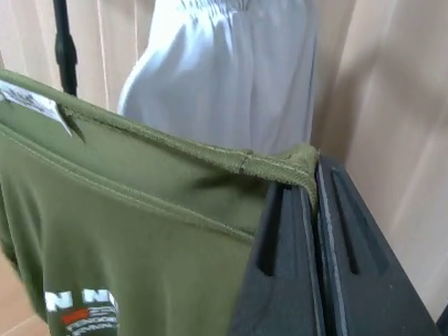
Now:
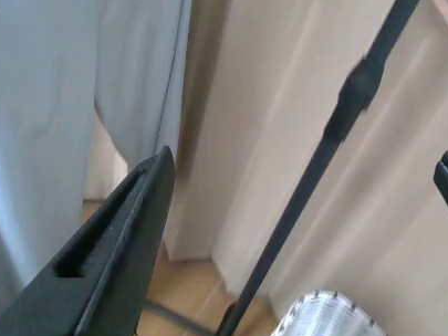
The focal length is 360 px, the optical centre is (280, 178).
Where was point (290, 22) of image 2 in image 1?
[398, 162]
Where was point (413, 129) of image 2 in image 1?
out of view
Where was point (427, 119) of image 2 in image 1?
out of view
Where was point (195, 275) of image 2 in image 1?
out of view
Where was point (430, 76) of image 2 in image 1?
out of view
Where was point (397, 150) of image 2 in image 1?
out of view
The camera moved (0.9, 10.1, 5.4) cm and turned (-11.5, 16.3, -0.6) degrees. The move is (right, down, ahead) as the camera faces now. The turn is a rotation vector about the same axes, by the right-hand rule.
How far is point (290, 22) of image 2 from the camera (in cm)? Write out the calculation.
Match in image 1: (398, 162)
Lens distortion: small
Without the rotation = (398, 162) rotated by (11.5, -16.3, 0.6) degrees = (294, 91)
Shift in y = 91 - 22 = 69 px
Pixels from centre = 91 - 178 = -87 px
Depth = (focal length * move down - pixels from centre * move ahead) / shift = (360 * 10.1 - (-87) * 5.4) / 69 = (3636 - (-469.8)) / 69 = 4105.8 / 69 = 59.5 cm
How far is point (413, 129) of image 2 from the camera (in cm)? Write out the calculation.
Match in image 1: out of view, so can't triangulate
Depth by eye: about 63.7 cm
